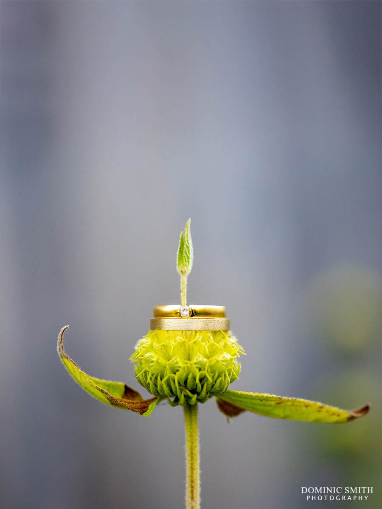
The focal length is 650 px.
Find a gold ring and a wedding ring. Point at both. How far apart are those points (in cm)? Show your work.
Gold ring: pixel (189, 323), depth ≈ 18.1 cm
Wedding ring: pixel (189, 317), depth ≈ 18.4 cm
Gap across the image ≈ 0.1 cm
Depth gap = 18.4 - 18.1 = 0.3 cm
Straight-line distance = sqrt(gap across the image^2 + depth gap^2) = sqrt(0.1^2 + 0.3^2) = 0.3 cm
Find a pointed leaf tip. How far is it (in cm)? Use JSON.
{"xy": [287, 407], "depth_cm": 17.8}
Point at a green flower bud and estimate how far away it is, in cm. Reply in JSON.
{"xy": [186, 364], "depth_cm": 17.8}
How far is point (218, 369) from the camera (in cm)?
17.9
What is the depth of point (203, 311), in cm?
18.7
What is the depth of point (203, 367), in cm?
17.8
